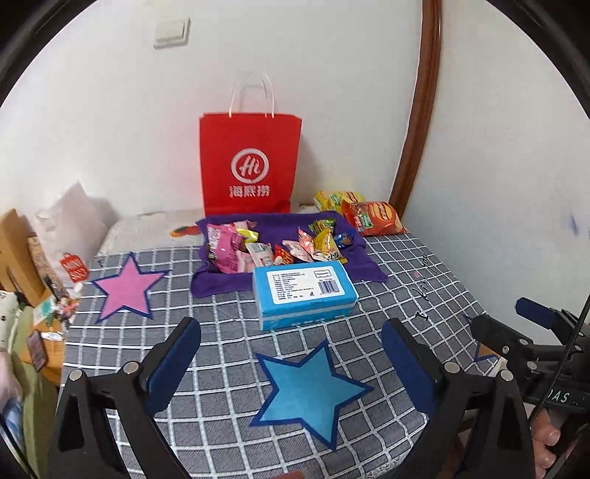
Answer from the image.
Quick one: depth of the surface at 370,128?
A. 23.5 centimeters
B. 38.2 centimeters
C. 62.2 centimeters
C. 62.2 centimeters
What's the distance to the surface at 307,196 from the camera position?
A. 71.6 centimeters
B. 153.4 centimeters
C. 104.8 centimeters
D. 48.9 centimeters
A. 71.6 centimeters
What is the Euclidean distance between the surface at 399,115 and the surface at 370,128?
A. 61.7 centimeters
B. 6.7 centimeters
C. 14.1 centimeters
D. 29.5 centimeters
C. 14.1 centimeters
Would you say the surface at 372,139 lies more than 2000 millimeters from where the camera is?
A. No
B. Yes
A. No
